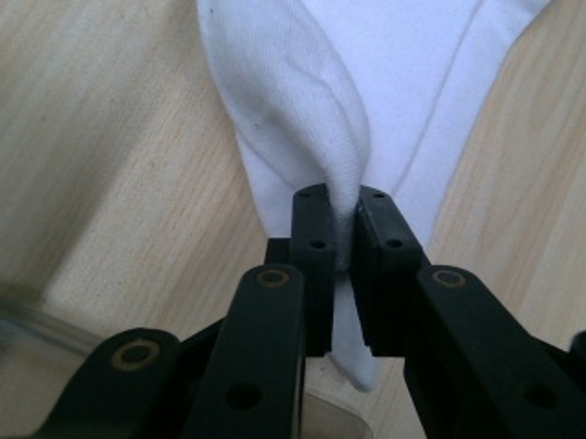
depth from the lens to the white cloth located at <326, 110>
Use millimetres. Looks like 90 mm.
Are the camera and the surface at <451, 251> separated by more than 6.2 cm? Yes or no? Yes.
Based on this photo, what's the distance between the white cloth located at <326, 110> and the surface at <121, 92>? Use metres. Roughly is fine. Best guess: 0.06 m.
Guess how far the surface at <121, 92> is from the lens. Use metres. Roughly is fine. Its depth is about 0.11 m.
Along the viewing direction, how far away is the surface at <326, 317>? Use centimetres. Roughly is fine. About 8 cm.
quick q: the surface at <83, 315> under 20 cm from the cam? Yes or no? Yes.
